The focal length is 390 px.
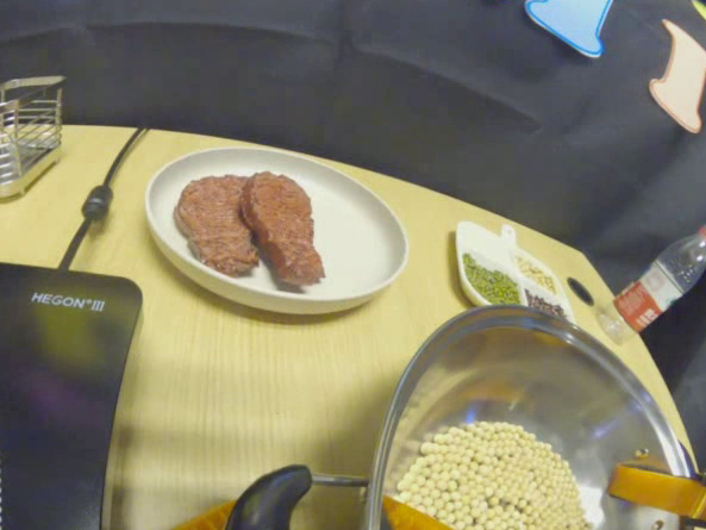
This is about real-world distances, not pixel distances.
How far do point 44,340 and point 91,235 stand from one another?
0.145 metres

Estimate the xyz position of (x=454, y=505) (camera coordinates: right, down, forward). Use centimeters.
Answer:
(6.1, 14.5, 16.4)

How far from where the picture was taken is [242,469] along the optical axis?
14.6 cm

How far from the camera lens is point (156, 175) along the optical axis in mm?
252

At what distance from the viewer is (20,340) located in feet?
0.343

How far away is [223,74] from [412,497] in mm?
496

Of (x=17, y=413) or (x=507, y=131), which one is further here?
(x=507, y=131)

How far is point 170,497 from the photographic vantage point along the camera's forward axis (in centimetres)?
12.0

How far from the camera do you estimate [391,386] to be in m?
0.223

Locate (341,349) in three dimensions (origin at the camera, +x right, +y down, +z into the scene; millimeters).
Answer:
(-7, 59, 231)

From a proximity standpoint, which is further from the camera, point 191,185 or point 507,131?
point 507,131

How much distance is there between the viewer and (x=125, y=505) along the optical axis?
4.24 inches

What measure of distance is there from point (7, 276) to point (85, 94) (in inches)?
14.87

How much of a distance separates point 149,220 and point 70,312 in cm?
10.6

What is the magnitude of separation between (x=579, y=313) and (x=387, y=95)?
1.307 feet

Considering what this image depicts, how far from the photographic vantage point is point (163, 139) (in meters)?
0.380

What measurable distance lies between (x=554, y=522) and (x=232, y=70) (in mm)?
572

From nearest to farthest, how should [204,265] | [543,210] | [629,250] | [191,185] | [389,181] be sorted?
[204,265]
[191,185]
[389,181]
[543,210]
[629,250]

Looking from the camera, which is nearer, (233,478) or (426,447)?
(233,478)

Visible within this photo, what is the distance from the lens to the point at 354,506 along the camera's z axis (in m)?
0.149

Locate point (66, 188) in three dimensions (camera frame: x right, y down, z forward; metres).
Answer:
(-0.241, -0.090, 0.257)

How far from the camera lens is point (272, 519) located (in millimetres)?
90

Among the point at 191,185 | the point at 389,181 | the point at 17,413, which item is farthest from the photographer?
the point at 389,181
